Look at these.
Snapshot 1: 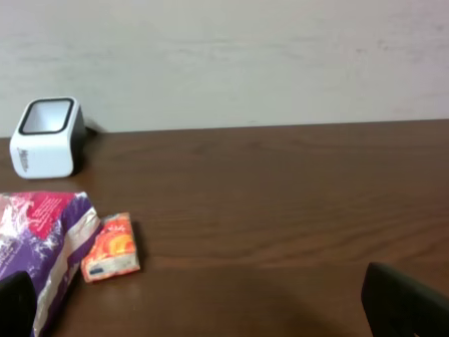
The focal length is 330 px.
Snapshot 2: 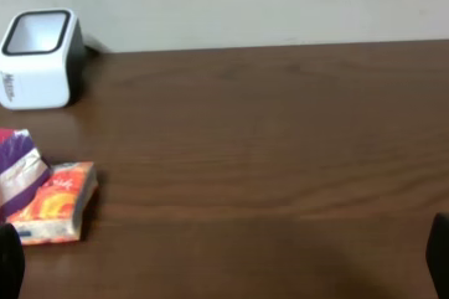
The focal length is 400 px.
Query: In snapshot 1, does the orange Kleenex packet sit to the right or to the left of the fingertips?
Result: left
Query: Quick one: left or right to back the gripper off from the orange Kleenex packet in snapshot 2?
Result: right
